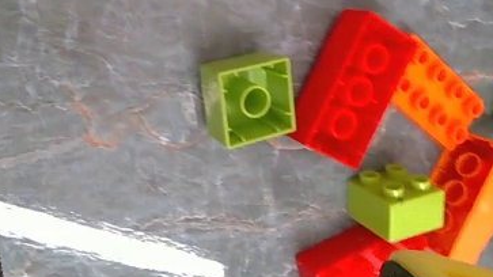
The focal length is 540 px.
<question>In a top-bottom mirrored copy of this photo, which side shows the small red plastic brick @ (360, 63), left or right?</question>
<answer>Right.</answer>
<question>If the image is rotated 180 degrees, which side of the small red plastic brick @ (360, 63) does the green lego @ (246, 88) end up on: left or right?</question>
<answer>Right.</answer>
<question>Splitting the picture with one vertical line so the orange lego @ (432, 95) and the green lego @ (246, 88) land on different sides, which side gets the green lego @ (246, 88): right or left?</question>
<answer>Left.</answer>
<question>If the orange lego @ (432, 95) were removed, would the number of items to the left of the gripper, from the camera's view, go down?</question>
<answer>No.</answer>
